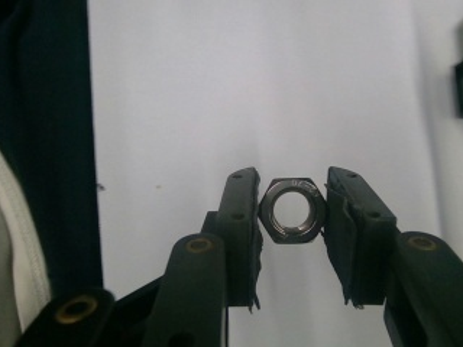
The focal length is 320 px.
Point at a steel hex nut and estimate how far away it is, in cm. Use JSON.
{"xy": [284, 234], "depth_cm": 8.8}
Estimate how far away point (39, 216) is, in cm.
18.2
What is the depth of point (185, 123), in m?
0.147
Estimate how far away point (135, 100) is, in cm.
14.5
